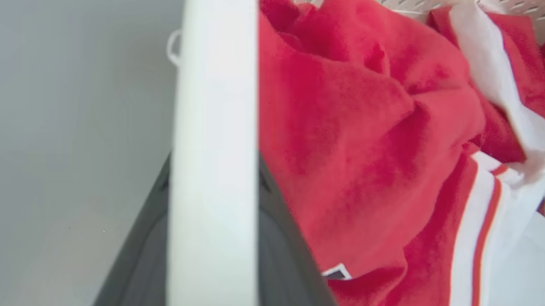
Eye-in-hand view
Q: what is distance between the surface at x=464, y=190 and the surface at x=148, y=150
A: approximately 0.217 m
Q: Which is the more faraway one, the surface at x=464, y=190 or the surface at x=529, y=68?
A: the surface at x=529, y=68
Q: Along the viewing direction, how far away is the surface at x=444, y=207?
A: approximately 0.157 m
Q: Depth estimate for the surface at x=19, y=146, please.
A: approximately 0.241 m
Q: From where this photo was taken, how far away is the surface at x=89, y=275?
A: approximately 0.260 m
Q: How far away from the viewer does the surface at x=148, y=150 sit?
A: approximately 0.278 m
